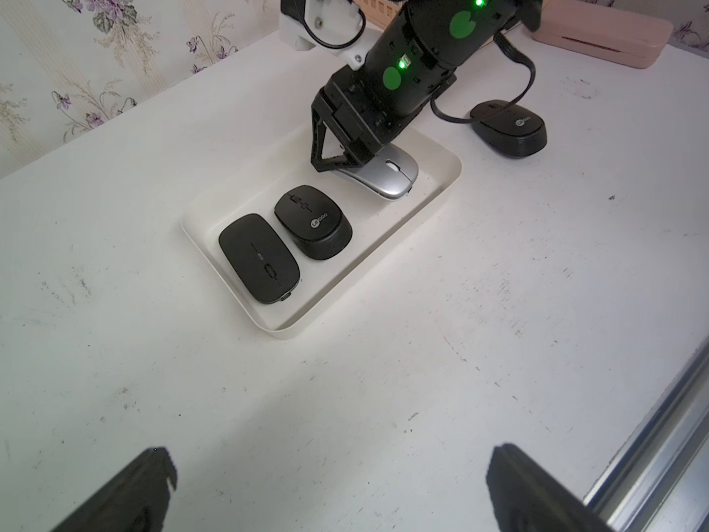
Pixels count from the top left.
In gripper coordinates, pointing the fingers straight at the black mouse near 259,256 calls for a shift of 8cm to the left and 5cm down.
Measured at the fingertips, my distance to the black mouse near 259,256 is 27cm.
